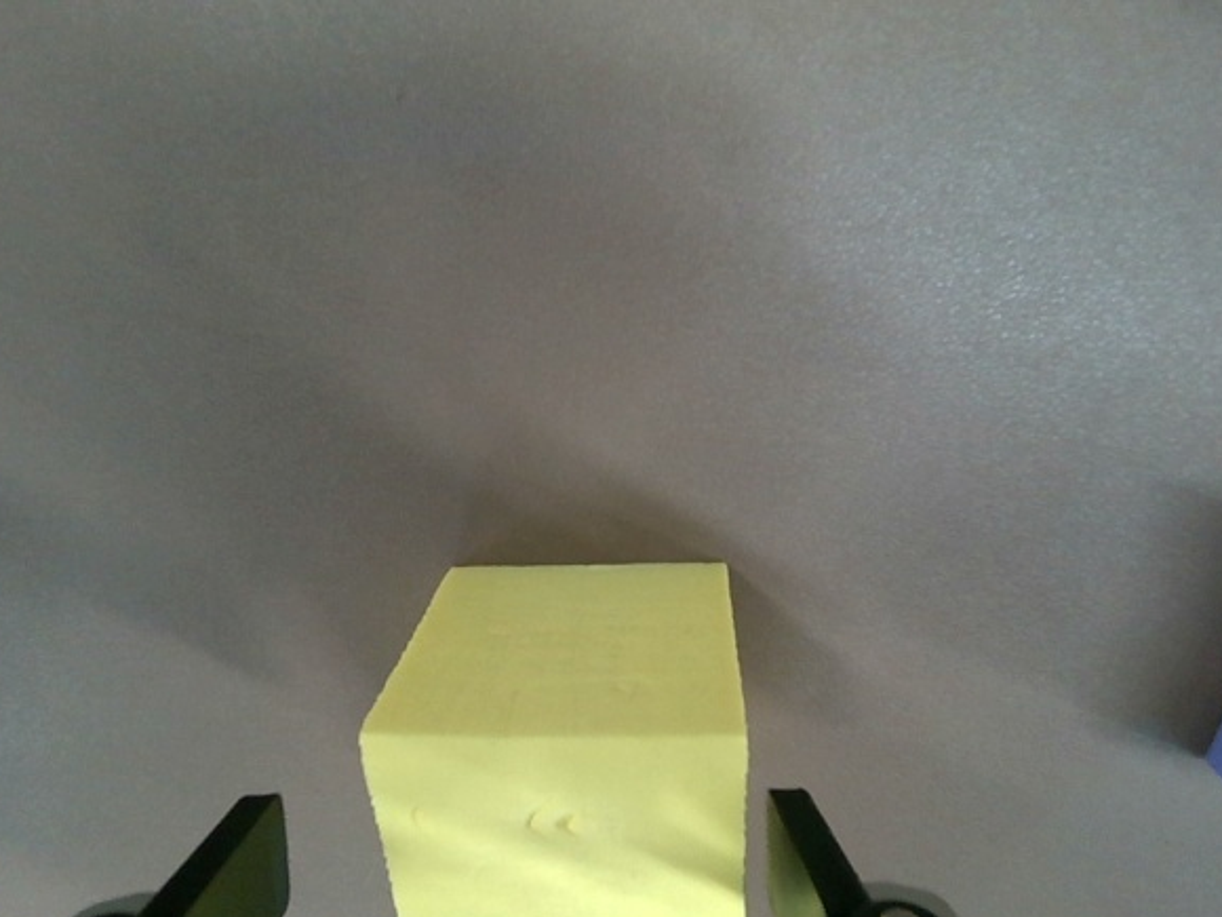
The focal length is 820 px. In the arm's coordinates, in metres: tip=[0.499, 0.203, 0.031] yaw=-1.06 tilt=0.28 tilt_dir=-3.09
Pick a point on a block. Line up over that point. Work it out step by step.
Block: at (563, 781)
Spot straight below the gripper: (526, 806)
Error right in the picture ~ 0.010 m
Error up in the picture ~ 0.026 m
Picture right, in the arm's axes = (cos(yaw), sin(yaw)) = (cos(-1.06), sin(-1.06)) = (0.489, -0.872)
Picture up, in the arm's axes = (-sin(yaw), cos(yaw)) = (0.872, 0.489)
Move = error right * picture right + error up * picture up = 0.010 * (0.489, -0.872) + 0.026 * (0.872, 0.489) = (0.028, 0.004) m
Target = tip + move = (0.499, 0.203) + (0.028, 0.004) = (0.527, 0.207) m
Length of the move = sqrt(0.028**2 + 0.004**2) = 0.028 m
Lined up before moving (within 0.02 m)? 0.028 >= 0.02, so no
